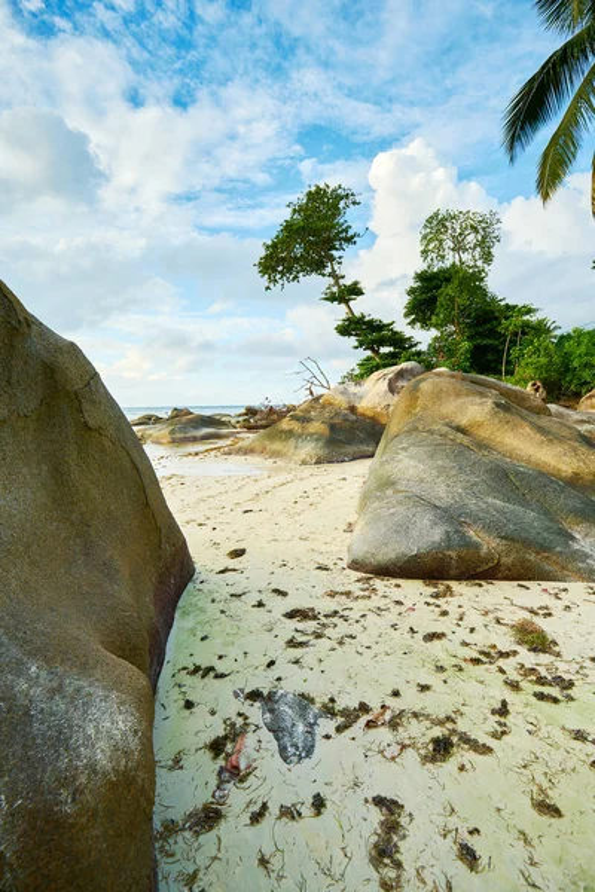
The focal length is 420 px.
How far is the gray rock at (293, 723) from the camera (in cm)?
183.7
